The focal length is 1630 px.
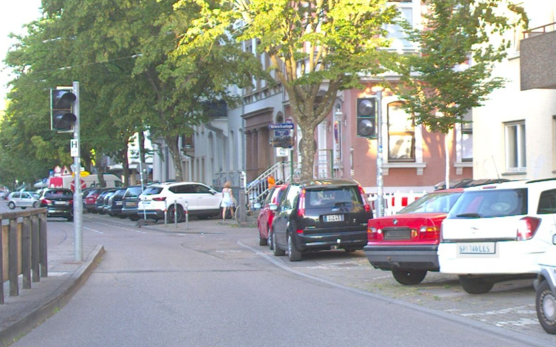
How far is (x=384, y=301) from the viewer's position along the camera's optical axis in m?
21.7

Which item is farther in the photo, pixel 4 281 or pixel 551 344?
pixel 4 281

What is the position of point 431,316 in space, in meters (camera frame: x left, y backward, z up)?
(-1.80, -19.13, -1.68)

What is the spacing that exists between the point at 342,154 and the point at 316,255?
22.1 metres

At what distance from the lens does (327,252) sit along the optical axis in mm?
32308

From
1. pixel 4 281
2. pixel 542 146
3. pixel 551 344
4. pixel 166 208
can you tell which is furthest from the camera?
pixel 166 208

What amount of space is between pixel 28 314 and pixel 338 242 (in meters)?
14.3

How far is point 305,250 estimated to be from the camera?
105 feet

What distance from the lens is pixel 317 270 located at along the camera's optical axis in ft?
95.2

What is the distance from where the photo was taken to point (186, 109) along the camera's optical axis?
68.6 meters

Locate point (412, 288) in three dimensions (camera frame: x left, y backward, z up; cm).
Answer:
(-195, -2354, -167)

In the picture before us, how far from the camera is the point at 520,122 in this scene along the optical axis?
39.7 meters

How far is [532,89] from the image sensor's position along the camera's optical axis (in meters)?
38.9

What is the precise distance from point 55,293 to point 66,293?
18cm

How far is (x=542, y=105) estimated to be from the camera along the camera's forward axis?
38.1 meters

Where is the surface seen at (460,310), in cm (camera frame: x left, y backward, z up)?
(-222, -1974, -166)

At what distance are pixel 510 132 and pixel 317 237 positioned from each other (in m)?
10.4

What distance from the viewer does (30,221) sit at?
20.6 m

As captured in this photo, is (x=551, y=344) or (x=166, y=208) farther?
(x=166, y=208)

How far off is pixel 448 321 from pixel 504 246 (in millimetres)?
2070

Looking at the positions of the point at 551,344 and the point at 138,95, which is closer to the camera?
the point at 551,344

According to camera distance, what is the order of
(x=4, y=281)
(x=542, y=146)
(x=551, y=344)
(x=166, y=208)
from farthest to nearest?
(x=166, y=208) → (x=542, y=146) → (x=4, y=281) → (x=551, y=344)

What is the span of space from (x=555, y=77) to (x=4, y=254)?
1684 cm
